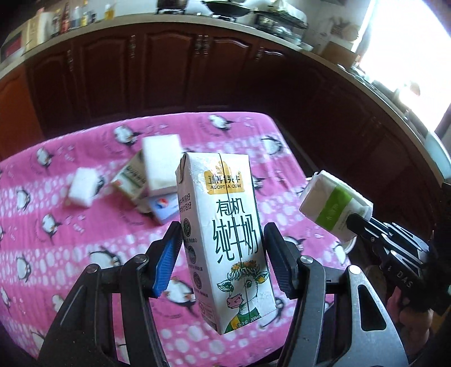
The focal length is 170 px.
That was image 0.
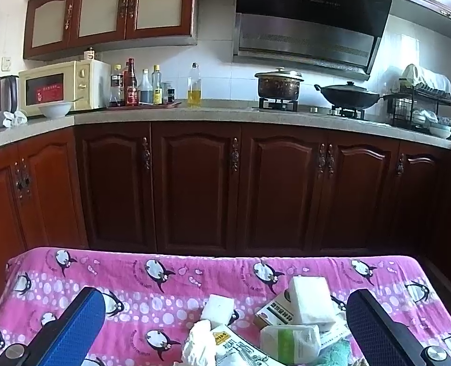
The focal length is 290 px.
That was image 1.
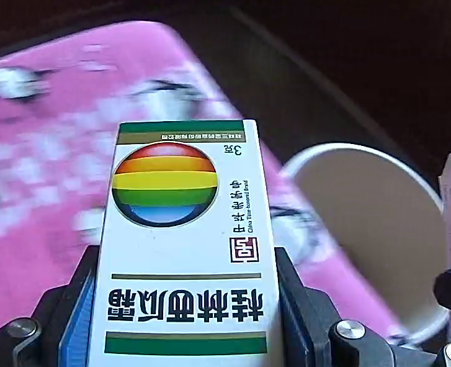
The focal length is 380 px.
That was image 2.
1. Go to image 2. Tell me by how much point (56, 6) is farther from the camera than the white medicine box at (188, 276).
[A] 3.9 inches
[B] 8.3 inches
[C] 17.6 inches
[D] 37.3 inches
D
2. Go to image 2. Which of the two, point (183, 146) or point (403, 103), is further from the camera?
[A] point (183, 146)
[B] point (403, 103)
B
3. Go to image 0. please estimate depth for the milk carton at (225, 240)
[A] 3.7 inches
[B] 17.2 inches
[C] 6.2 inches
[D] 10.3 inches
A
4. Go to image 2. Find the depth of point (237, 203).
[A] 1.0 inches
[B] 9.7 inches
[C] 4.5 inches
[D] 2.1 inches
C
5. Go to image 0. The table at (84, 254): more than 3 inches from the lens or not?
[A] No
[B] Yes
B
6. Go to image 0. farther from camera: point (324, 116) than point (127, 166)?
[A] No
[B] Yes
B
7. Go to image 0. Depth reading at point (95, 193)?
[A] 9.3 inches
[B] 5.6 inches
A
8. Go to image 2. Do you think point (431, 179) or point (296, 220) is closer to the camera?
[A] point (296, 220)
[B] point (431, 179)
A
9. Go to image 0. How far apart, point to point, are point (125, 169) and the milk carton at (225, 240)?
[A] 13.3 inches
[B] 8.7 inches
B
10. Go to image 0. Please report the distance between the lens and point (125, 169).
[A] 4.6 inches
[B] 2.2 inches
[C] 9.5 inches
C
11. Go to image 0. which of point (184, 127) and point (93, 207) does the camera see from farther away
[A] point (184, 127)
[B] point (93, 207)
A
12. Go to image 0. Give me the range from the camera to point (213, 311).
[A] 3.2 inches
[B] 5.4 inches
A
